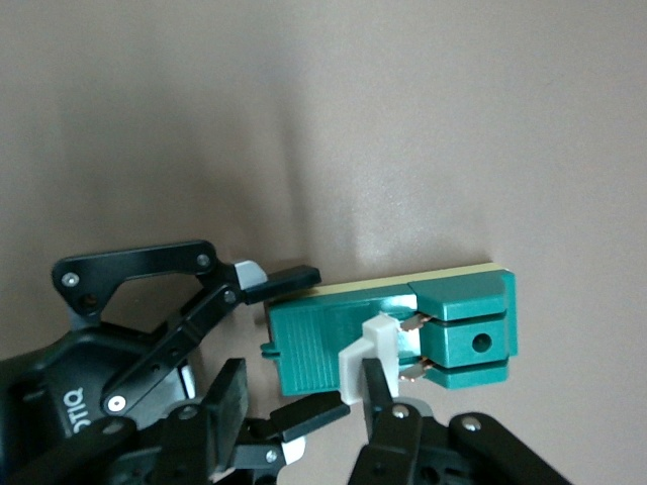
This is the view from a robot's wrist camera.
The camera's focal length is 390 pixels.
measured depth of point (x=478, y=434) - 0.102 m.
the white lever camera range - 0.162 m.
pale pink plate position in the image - Not in the image.
